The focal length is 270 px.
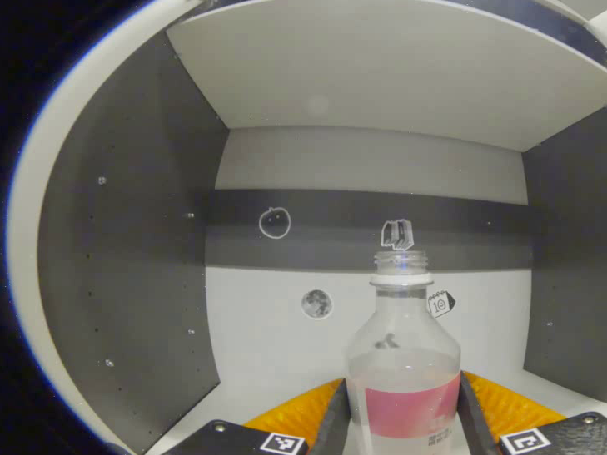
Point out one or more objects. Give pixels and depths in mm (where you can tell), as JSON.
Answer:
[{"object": "clear bottle", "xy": [404, 406]}, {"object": "white cabinet shelf", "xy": [279, 356], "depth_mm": 324}]

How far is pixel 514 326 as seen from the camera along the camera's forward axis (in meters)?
0.285

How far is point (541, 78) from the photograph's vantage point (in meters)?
0.157

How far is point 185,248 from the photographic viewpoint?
309 millimetres

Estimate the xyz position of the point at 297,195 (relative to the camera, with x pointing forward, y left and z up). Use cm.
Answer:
(35.5, 0.9, 4.9)

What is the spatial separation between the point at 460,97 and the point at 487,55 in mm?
87

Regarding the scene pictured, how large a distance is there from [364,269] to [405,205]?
0.367 feet

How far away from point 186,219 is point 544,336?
53.4cm

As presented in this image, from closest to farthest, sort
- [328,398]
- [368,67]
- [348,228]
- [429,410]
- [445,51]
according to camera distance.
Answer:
1. [429,410]
2. [328,398]
3. [445,51]
4. [368,67]
5. [348,228]

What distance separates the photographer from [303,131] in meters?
0.375

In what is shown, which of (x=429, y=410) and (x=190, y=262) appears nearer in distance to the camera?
(x=429, y=410)

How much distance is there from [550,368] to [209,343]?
20.05 inches

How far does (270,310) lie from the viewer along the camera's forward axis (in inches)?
13.19

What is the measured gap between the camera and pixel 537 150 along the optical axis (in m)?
0.286

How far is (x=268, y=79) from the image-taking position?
275 millimetres

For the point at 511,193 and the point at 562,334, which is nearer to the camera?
the point at 562,334

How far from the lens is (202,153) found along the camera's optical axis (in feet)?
1.081

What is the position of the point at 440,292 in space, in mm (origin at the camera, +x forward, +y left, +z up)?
(309, -179, -100)
